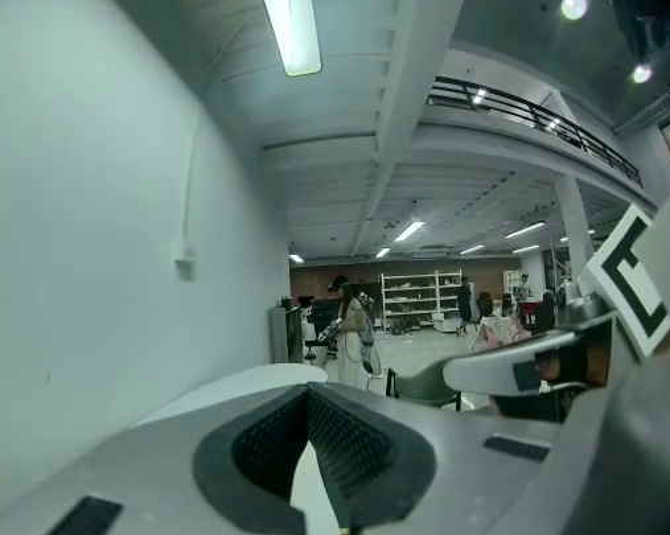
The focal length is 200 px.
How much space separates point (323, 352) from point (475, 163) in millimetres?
3096

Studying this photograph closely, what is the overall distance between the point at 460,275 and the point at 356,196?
3.828 meters

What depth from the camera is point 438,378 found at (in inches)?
37.55

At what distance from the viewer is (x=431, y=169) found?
2.515m

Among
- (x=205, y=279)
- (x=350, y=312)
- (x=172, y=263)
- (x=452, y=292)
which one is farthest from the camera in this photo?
(x=452, y=292)

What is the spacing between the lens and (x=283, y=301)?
2005 millimetres

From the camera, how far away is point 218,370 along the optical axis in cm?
83.0

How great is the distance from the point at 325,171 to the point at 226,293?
6.518 feet

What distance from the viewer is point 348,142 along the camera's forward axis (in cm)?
181.9

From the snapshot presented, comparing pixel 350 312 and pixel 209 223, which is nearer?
pixel 209 223

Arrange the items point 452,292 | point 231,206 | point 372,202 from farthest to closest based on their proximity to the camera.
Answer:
point 452,292, point 372,202, point 231,206

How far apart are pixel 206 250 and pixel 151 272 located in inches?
14.15

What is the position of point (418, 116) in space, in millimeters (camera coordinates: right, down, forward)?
(646, -1124, 1300)

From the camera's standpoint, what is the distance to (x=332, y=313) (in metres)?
4.107

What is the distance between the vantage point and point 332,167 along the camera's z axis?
2.323m

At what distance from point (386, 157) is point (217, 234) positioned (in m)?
1.693

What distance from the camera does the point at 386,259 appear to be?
5367mm

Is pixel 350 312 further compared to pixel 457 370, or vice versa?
pixel 350 312

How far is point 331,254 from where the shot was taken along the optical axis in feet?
17.035

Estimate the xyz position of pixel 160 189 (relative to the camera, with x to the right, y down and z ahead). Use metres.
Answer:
(-0.638, -0.314, 0.564)

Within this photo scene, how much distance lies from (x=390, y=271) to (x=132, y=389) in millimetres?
5422

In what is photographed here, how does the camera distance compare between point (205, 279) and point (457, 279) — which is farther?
point (457, 279)

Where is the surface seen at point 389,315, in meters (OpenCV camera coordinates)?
(1.447, 1.236, 5.171)
